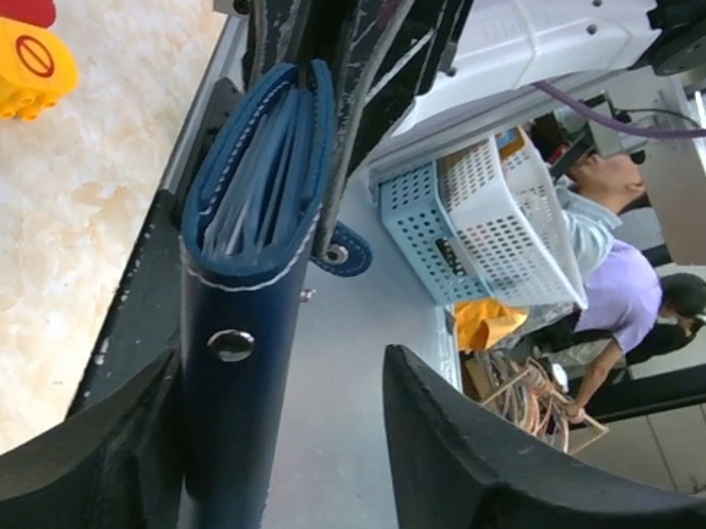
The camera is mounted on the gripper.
Measured from the camera, the closer of the surface at (398, 257) and the surface at (279, 447) is the surface at (279, 447).
The real-world distance between the surface at (15, 54) and the surface at (279, 447) is approximately 31.4 centimeters.
Checking the surface at (78, 197) against the surface at (679, 197), the farther from the camera turns out to be the surface at (679, 197).
The distance from the camera to the surface at (414, 188) comes out to 84.6 centimeters.
The vector from the surface at (398, 257) to the surface at (78, 197) has a length of 56.5 centimeters.
The range from the camera to the surface at (42, 126) is 34.7 centimeters.
The surface at (15, 54) lies at roughly 30.1 centimeters from the camera.
